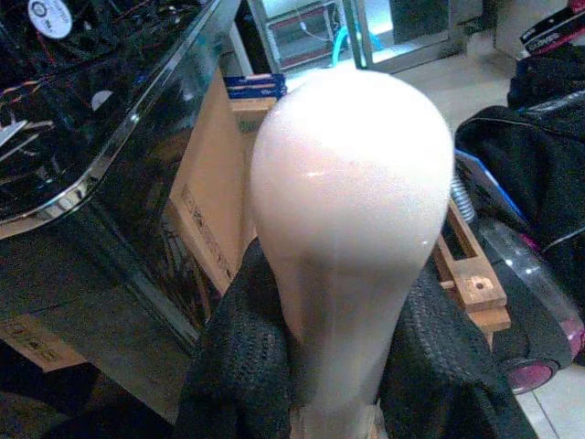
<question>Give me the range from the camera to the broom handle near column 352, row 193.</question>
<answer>Looking through the camera, the broom handle near column 352, row 193 is about 0.054 m away.</answer>
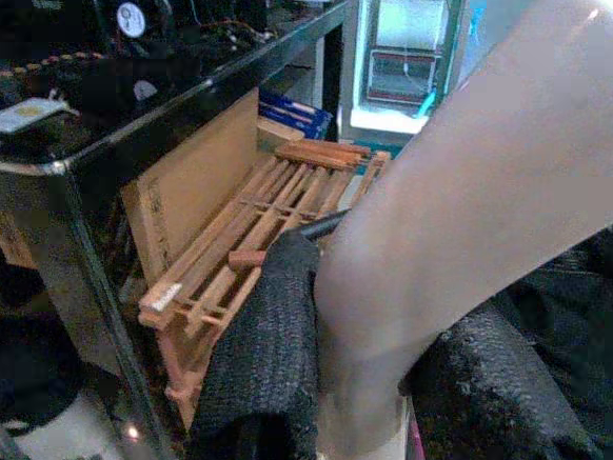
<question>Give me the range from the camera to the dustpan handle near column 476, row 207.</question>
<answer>Looking through the camera, the dustpan handle near column 476, row 207 is about 0.056 m away.</answer>
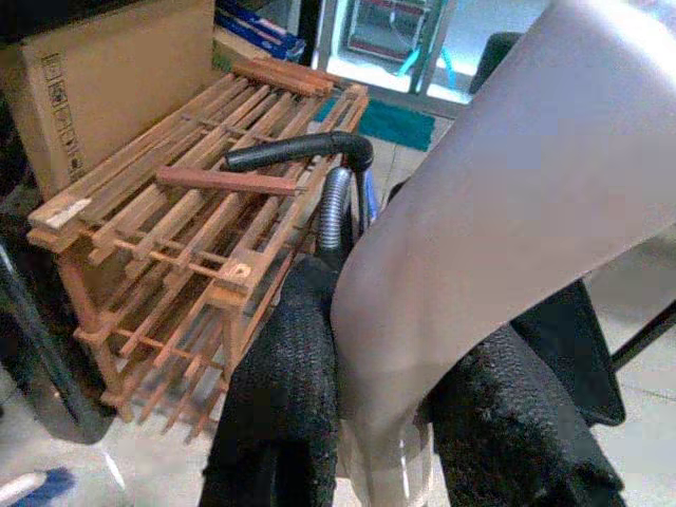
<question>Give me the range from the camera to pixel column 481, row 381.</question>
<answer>Looking through the camera, pixel column 481, row 381 is about 0.060 m away.</answer>
